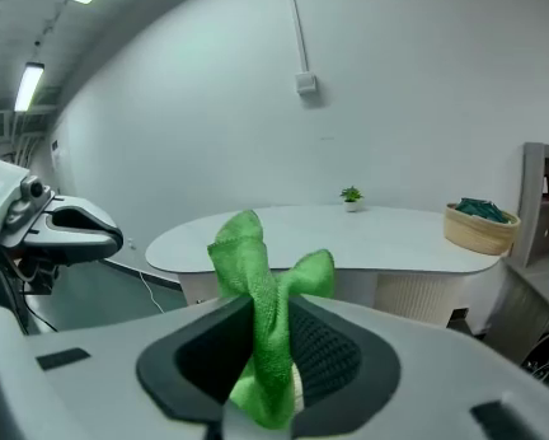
farther item, pixel (x=304, y=219) vs pixel (x=237, y=293): Pixel (x=304, y=219)
lens-to-pixel (x=336, y=256) distance: 48.1 centimeters
pixel (x=314, y=360) depth: 7.9 centimeters
estimated depth of pixel (x=101, y=150): 141.1 centimeters
nearest pick (pixel (x=275, y=314), pixel (x=109, y=126)): Pixel (x=275, y=314)
